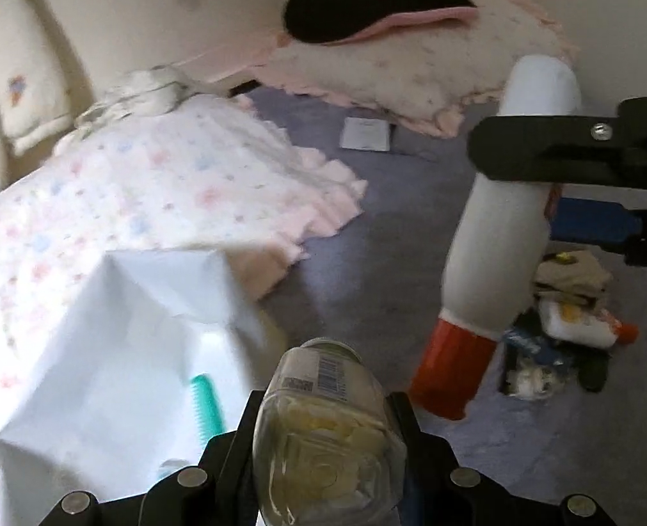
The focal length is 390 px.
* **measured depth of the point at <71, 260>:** 41.2 cm
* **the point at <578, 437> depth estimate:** 30.4 cm
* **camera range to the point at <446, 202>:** 50.0 cm
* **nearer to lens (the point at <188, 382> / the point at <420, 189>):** the point at <188, 382>
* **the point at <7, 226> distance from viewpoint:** 40.7 cm
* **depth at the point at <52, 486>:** 23.3 cm
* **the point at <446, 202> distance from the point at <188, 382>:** 38.2 cm
